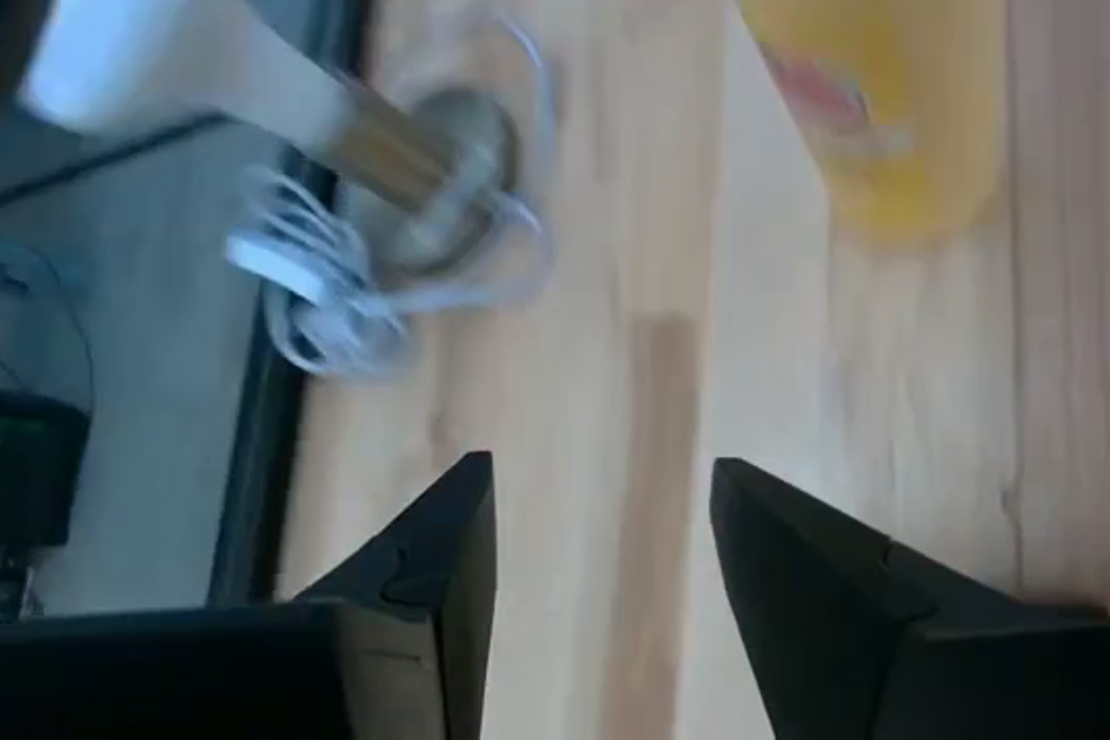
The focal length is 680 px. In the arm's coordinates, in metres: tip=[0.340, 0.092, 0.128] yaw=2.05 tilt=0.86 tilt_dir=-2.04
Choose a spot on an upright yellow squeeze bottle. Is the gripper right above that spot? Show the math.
Upright yellow squeeze bottle: at (871, 117)
Where the gripper would land: (833, 540)
Gap right in the image ≈ 0.040 m
Gap up in the image ≈ 0.086 m
Image right, in the arm's axes = (cos(yaw), sin(yaw)) = (cos(2.05), sin(2.05)) = (-0.461, 0.887)
Image up, in the arm's axes = (-sin(yaw), cos(yaw)) = (-0.887, -0.461)
Move = gap right · image right + gap up · image up = 0.040 · (-0.461, 0.887) + 0.086 · (-0.887, -0.461) = (-0.095, -0.004) m
New position = tip + move = (0.340, 0.092) + (-0.095, -0.004) = (0.245, 0.088) m
Length of the move = √((-0.095)² + (-0.004)²) = 0.095 m
Lined up (within 0.02 m)? 0.095 ≥ 0.02, so no
